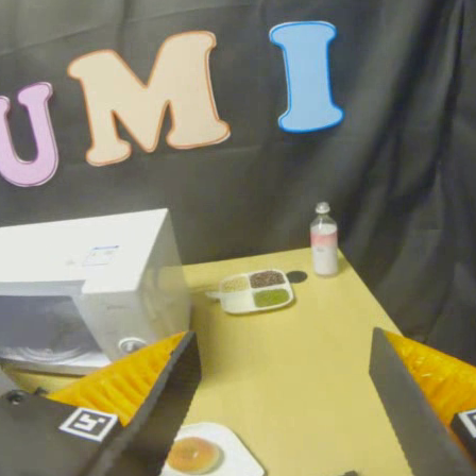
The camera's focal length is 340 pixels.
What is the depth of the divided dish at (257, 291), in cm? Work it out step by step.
Real size ≈ 17.6 cm
Edges: (214, 297), (291, 287)
Size in the image = √((291 − 214)² + (297 − 287)²) = 78 px
Depth = focal length × real size ÷ size in the image = 340 × 17.6 ÷ 78 = 76.7 cm
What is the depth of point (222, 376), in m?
0.49
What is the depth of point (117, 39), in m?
0.67
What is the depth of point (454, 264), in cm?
89.9
